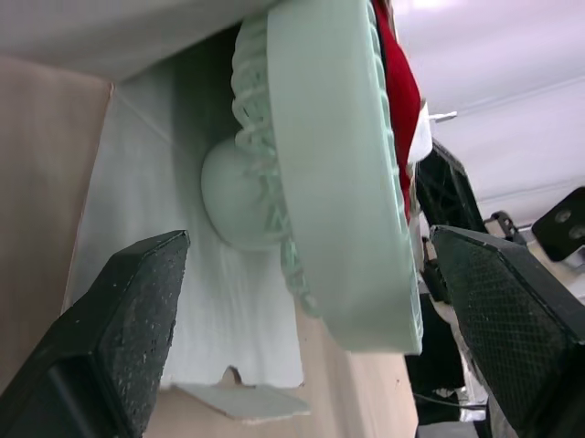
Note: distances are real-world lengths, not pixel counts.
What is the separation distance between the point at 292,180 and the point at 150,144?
0.056 meters

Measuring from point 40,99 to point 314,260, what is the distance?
0.080 m

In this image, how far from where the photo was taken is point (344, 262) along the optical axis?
0.092 metres

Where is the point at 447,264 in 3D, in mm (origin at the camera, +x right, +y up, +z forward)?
(39, -12, 90)

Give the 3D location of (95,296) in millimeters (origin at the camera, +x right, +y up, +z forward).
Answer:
(-37, -15, 66)

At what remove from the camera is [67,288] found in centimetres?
7.9

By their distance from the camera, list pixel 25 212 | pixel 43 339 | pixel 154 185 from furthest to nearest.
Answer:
pixel 154 185 > pixel 25 212 > pixel 43 339

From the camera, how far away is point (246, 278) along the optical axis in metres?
0.160

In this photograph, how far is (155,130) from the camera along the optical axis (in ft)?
0.397

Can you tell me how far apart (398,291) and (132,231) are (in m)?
0.074

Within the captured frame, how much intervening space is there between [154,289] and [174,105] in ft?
0.274

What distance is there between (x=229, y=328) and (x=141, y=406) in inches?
2.81

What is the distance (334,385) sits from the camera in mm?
237

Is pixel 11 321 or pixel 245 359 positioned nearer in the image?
pixel 11 321

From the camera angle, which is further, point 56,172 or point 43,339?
point 56,172

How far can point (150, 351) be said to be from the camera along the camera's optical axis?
7.2 centimetres

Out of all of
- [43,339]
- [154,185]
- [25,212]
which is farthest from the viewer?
[154,185]

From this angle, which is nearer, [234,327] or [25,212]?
[25,212]

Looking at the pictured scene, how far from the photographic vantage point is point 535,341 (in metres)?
0.061

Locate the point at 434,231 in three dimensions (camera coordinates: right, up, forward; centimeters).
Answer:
(3.6, -0.4, 9.1)

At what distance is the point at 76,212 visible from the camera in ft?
0.291

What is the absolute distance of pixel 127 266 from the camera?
73 mm

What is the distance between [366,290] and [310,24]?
6.5 cm
